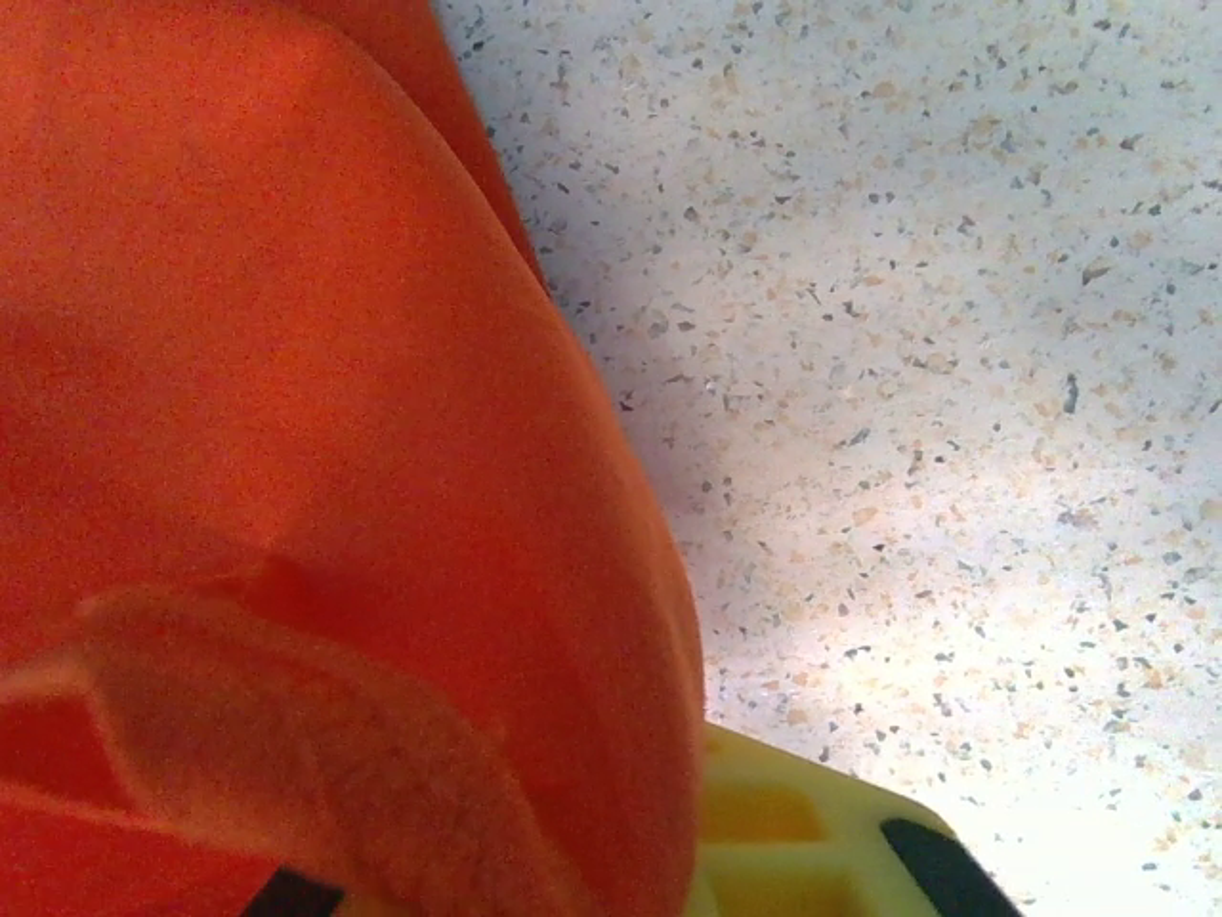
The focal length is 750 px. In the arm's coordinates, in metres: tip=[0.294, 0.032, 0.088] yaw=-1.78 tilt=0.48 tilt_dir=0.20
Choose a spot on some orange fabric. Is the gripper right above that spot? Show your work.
Orange fabric: at (287, 342)
Going straight down, the gripper lands at: (694, 611)
Error right in the picture ≈ -0.095 m
Error up in the picture ≈ 0.064 m
Picture right, in the arm's axes = (cos(yaw), sin(yaw)) = (cos(-1.78), sin(-1.78)) = (-0.208, -0.978)
Picture up, in the arm's axes = (-sin(yaw), cos(yaw)) = (0.978, -0.208)
Move = error right · picture right + error up · picture up = -0.095 · (-0.208, -0.978) + 0.064 · (0.978, -0.208) = (0.082, 0.080) m
Goal = tip + move = (0.294, 0.032) + (0.082, 0.080) = (0.376, 0.112) m
Length of the move = √(0.082² + 0.080²) = 0.115 m
Lined up (within 0.02 m)? 0.115 ≥ 0.02, so no
